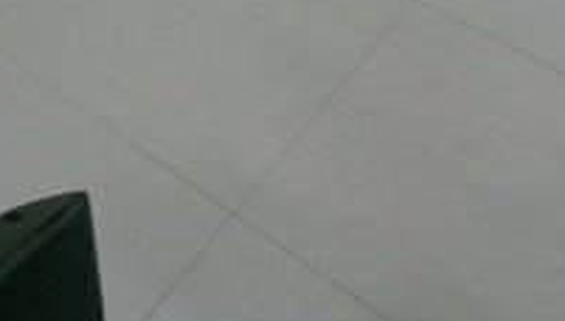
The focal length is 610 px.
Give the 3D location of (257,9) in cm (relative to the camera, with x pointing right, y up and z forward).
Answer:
(-0.8, 4.9, 20.4)

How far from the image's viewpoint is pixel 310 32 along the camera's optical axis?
19.7 centimetres

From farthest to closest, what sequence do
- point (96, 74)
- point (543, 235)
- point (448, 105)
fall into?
1. point (96, 74)
2. point (448, 105)
3. point (543, 235)

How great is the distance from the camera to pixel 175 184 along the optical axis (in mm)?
178

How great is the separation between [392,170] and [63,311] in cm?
10.9

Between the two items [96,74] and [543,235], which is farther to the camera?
[96,74]

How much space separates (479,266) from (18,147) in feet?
0.452

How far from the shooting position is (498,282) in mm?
153

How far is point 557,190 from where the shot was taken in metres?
0.163

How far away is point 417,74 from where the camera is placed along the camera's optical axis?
185mm

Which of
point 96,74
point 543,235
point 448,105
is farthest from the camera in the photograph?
point 96,74

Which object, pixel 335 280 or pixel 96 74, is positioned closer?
pixel 335 280

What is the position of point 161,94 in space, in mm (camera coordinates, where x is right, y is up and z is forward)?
(-36, 20, 193)

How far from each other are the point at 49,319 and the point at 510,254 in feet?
0.389

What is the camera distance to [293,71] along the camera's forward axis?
0.191m

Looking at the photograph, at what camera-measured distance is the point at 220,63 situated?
19.6 cm

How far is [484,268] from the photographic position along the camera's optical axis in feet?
0.510

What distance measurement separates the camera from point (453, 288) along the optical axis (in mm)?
154

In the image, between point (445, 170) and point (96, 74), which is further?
point (96, 74)

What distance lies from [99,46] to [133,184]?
5.3cm

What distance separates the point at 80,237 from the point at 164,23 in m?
0.131

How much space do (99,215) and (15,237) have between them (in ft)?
0.329

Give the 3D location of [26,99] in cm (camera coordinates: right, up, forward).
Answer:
(-7.8, 1.8, 19.8)
